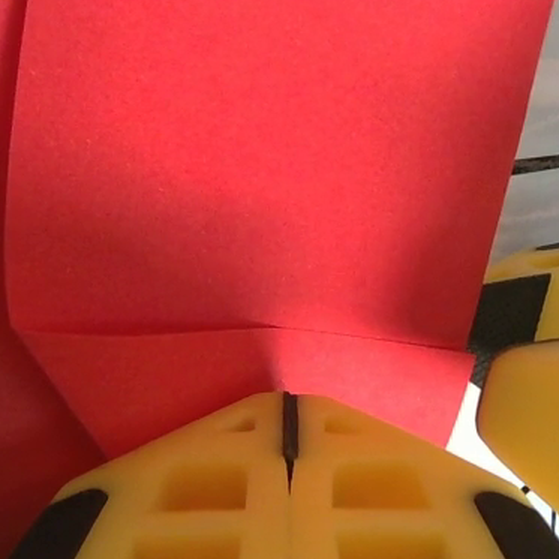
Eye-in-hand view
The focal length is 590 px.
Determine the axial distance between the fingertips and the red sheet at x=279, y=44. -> approx. 1.4 cm
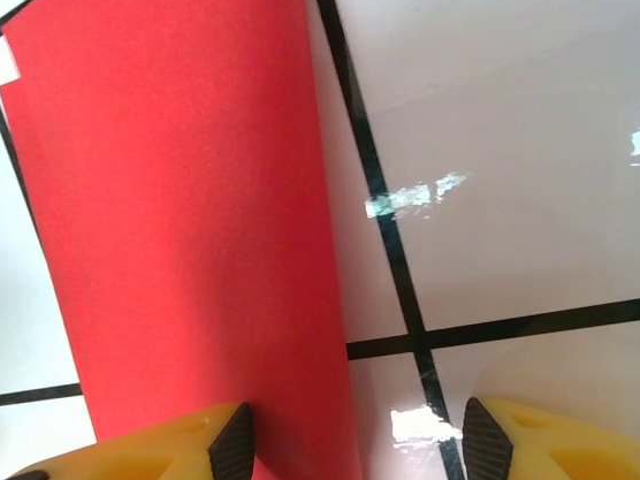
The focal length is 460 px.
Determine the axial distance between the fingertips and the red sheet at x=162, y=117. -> approx. 4.0 cm
